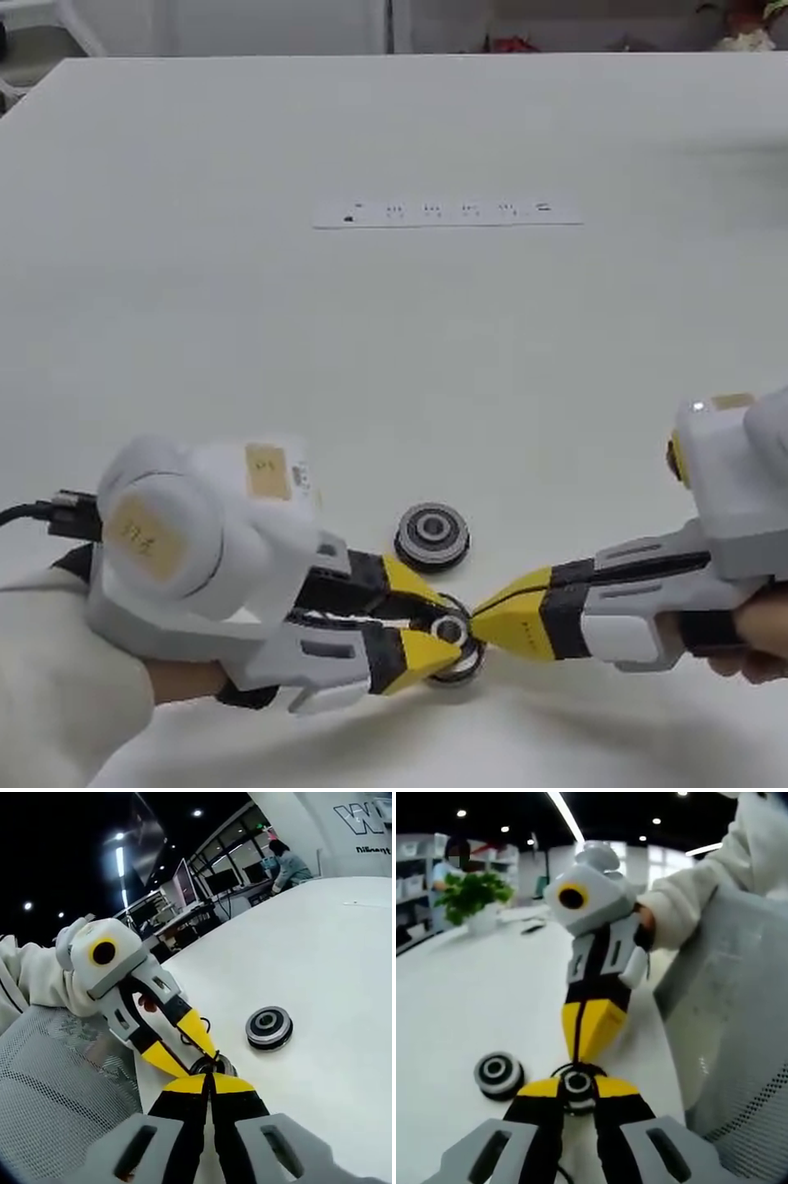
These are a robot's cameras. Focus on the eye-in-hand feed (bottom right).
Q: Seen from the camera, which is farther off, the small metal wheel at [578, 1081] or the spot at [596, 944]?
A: The spot at [596, 944]
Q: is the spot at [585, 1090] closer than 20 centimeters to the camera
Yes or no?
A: Yes
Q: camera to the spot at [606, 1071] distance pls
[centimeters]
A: 14.6 centimeters
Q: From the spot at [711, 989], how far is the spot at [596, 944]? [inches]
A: 5.8 inches
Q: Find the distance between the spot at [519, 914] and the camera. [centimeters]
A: 106.4 centimeters
